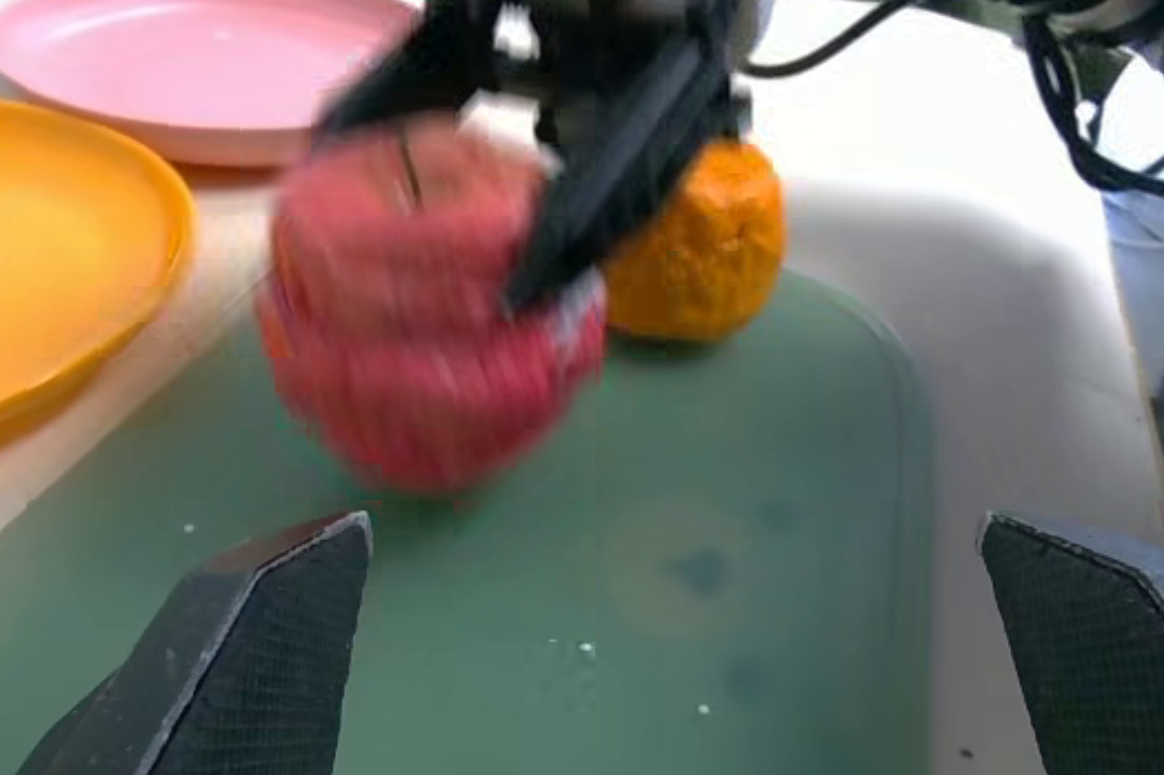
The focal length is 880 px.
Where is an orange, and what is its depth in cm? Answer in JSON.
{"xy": [691, 276], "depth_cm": 25.5}
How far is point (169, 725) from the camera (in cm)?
6.0
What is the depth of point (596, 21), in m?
0.195
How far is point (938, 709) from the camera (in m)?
0.188
